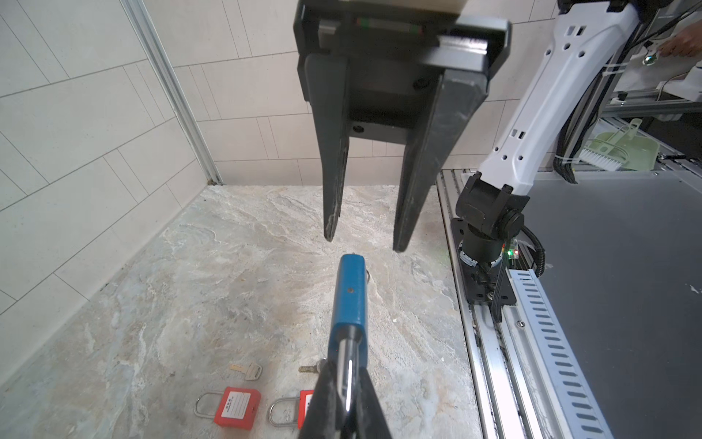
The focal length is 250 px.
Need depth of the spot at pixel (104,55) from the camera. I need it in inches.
The spot at pixel (104,55) sits about 21.3 inches away.
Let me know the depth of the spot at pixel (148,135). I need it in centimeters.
Approximately 64.5 centimeters.
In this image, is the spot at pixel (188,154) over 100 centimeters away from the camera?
no
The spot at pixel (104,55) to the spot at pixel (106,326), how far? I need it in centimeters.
Around 54.3 centimeters.
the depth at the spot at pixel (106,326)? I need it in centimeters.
I'd say 45.9 centimeters.
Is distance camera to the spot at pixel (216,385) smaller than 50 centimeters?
yes
